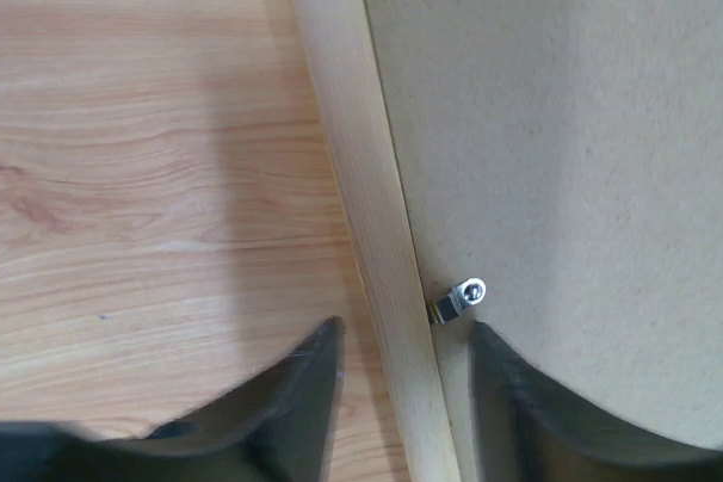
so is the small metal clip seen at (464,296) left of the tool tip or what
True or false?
false
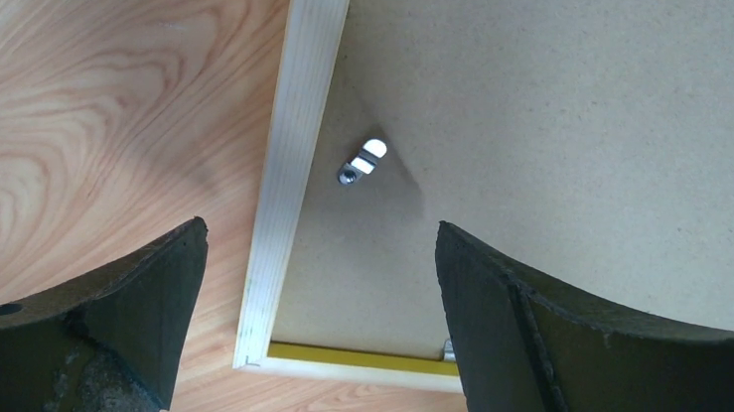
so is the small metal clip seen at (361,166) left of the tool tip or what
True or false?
false
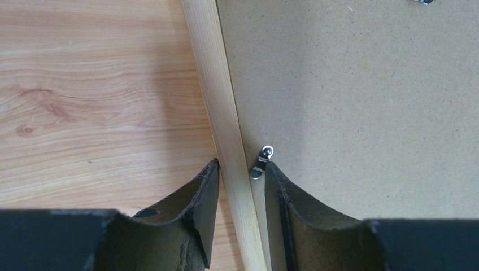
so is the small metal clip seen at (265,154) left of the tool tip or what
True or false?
false
